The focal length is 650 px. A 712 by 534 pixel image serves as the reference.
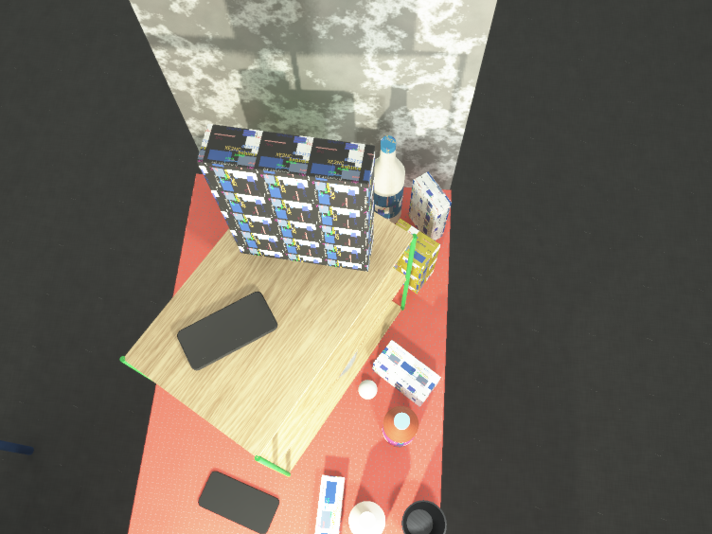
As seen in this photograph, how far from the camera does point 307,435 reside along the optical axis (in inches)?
52.46

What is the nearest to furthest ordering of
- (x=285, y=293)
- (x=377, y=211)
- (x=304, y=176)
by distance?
(x=304, y=176), (x=285, y=293), (x=377, y=211)

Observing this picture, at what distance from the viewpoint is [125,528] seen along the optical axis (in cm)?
211.4

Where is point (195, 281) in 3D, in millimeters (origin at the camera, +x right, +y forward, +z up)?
(-258, 1040, -23)

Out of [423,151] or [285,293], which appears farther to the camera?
[423,151]

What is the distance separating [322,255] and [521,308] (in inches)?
59.56

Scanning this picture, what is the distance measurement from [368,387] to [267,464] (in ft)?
1.191

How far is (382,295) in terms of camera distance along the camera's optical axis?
4.042ft

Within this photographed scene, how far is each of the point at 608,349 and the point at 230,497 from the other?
1.534 m

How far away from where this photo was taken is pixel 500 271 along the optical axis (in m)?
2.413

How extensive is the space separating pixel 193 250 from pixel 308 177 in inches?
30.93

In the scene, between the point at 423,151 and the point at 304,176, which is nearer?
the point at 304,176

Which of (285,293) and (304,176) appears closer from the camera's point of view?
(304,176)

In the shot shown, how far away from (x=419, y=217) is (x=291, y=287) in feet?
1.630

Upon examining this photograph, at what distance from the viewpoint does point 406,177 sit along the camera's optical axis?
1650 millimetres

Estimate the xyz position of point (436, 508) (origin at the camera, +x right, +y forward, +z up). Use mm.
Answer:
(149, 1193, -445)

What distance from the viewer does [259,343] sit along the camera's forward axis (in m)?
1.002

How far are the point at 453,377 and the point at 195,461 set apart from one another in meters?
1.165

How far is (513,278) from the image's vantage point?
2401 millimetres

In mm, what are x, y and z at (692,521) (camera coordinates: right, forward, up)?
(1085, 2094, -819)

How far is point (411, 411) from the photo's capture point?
124.7cm

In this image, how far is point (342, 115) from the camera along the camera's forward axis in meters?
1.415

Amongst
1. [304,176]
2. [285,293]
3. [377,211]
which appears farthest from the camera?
[377,211]
